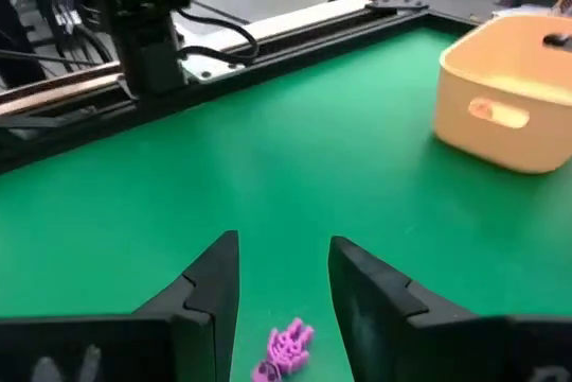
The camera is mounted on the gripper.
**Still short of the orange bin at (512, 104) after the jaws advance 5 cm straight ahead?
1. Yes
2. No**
1.

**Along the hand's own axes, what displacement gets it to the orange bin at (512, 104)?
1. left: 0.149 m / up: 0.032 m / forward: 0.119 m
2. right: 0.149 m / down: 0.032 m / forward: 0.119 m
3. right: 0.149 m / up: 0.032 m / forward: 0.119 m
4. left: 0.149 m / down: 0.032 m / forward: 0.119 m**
3.

